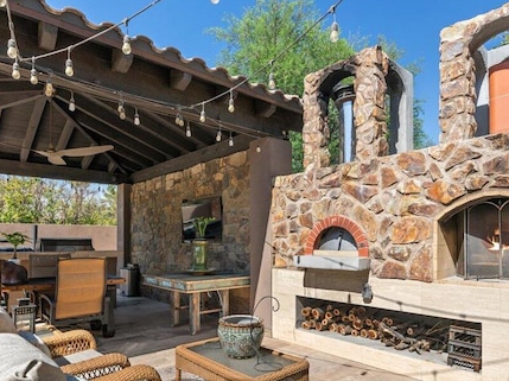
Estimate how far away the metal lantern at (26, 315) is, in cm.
355.3
